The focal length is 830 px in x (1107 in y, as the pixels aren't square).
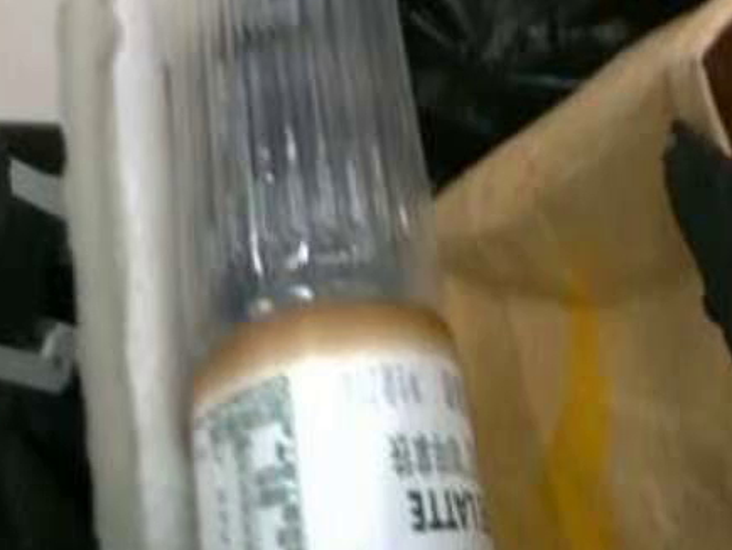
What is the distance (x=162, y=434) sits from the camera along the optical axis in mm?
138

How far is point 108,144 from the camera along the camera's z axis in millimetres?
138

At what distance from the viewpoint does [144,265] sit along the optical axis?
0.139 meters

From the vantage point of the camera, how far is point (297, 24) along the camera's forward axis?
5.69 inches

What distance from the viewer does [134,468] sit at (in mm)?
137

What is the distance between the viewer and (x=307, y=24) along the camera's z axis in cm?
14.5

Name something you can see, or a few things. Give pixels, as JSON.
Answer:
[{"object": "bottle", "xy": [309, 311]}]

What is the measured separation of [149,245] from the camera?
140mm

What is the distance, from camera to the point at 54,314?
0.641 feet
